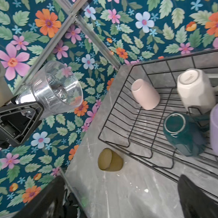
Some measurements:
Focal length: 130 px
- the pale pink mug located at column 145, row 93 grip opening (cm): 7.7
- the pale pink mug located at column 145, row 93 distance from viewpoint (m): 0.449
